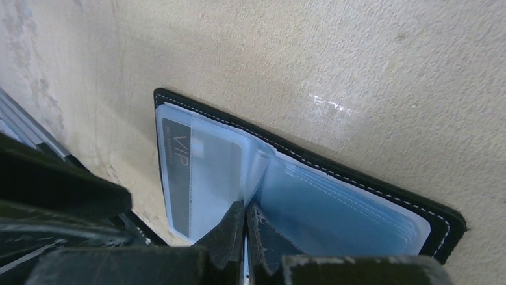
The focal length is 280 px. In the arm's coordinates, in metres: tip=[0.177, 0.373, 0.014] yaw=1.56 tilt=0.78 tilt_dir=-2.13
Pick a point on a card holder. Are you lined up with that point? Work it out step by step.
Card holder: at (340, 217)
Going straight down, the gripper lands at: (255, 204)
Error right in the image ≈ 0.049 m
Error up in the image ≈ 0.019 m (as if seen from straight overhead; perspective puts the point's pixel below the landing spot)
Image right, in the arm's axes = (cos(yaw), sin(yaw)) = (cos(1.56), sin(1.56)) = (0.011, 1.000)
Image up, in the arm's axes = (-sin(yaw), cos(yaw)) = (-1.000, 0.011)
Move = error right × image right + error up × image up = 0.049 × (0.011, 1.000) + 0.019 × (-1.000, 0.011) = (-0.018, 0.049) m
New position = tip + move = (0.177, 0.373) + (-0.018, 0.049) = (0.159, 0.422) m
Distance to move = √((-0.018)² + 0.049²) = 0.052 m
Lined up (within 0.02 m)? 0.052 ≥ 0.02, so no
